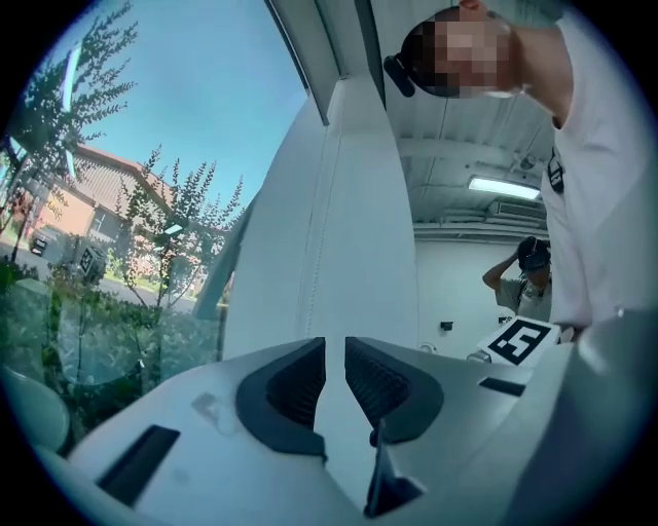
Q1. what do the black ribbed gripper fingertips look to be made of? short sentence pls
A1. They look like they're made of soft rubber or a similar flexible plastic.

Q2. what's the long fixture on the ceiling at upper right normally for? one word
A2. Lighting

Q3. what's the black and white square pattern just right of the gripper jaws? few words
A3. A printed fiducial marker

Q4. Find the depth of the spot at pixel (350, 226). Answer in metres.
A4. 0.27 m, roughly.

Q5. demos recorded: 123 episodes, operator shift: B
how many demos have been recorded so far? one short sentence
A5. 123 episodes have been recorded so far.

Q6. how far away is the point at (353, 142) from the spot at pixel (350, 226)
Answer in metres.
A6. It's about 0.26 m.

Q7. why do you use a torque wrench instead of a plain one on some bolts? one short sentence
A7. It lets you tighten the bolt to a set torque so it's neither too loose nor over-tightened.

